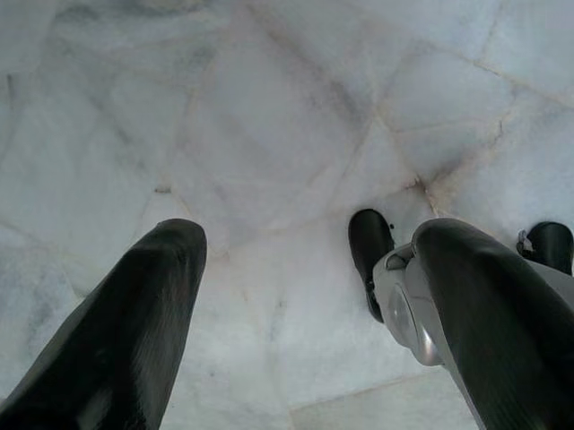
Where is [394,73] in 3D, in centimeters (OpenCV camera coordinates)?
(16.8, -23.2, 60.0)

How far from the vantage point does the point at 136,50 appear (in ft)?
2.089

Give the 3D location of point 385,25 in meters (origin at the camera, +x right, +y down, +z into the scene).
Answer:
(0.153, -0.313, 0.599)

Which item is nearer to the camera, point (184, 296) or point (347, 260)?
point (184, 296)

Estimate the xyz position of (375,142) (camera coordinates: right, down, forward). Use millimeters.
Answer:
(138, -119, 608)

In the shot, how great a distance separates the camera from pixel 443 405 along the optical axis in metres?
0.622

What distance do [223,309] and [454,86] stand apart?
551 millimetres

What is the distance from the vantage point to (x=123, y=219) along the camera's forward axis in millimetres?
654

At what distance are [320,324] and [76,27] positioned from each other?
0.692 metres

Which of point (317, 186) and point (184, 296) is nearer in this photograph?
point (184, 296)

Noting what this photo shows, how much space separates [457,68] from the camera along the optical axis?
59.1 centimetres

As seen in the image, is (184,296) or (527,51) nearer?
(184,296)

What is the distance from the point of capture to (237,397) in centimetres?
66.6

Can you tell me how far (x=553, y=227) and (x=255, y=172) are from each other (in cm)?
50.0

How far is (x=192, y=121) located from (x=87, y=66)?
22.2cm

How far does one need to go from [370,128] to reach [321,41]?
0.555 ft

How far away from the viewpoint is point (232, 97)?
2.049 ft

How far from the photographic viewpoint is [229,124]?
627 mm

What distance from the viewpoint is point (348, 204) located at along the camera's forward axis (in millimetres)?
618

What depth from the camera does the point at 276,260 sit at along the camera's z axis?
0.639 metres

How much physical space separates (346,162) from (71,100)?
51.1 cm
